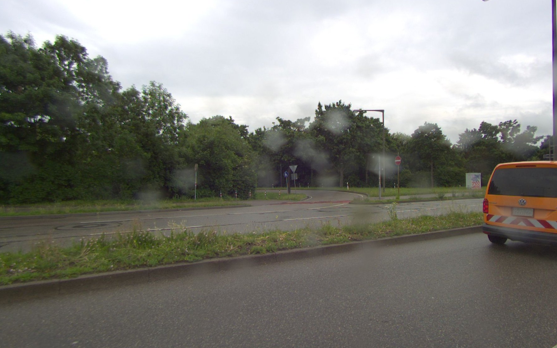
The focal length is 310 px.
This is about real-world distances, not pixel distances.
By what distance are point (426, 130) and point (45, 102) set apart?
5552 centimetres

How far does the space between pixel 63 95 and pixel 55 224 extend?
8.78 meters

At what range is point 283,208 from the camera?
14955 mm

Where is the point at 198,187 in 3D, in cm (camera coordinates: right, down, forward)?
(-685, 114, 2631)

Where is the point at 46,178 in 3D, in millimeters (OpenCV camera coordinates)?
(-13182, 259, 17637)

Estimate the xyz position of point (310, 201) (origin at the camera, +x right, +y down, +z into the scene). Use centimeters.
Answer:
(209, 170, 1993)

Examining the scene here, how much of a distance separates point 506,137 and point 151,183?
58.4 m

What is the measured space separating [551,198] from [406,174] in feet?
190

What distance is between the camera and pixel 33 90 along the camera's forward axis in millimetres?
15024

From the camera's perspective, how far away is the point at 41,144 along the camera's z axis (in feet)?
56.1

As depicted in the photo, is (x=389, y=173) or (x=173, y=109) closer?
(x=173, y=109)

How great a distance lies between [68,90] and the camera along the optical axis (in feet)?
57.9

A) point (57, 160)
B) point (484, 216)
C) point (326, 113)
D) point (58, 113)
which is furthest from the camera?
point (326, 113)

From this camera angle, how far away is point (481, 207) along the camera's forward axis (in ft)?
19.0

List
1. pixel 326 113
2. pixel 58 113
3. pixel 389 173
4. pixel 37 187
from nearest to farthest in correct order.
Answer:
pixel 58 113
pixel 37 187
pixel 326 113
pixel 389 173

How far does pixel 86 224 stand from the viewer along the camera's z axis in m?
9.85

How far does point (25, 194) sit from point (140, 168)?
6266 millimetres

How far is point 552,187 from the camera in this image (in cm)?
503

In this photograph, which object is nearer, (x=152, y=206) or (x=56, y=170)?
(x=152, y=206)

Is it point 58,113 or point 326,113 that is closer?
point 58,113

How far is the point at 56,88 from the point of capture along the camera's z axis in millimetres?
17086

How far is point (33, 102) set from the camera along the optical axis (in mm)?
15282

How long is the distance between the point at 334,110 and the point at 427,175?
75.3ft
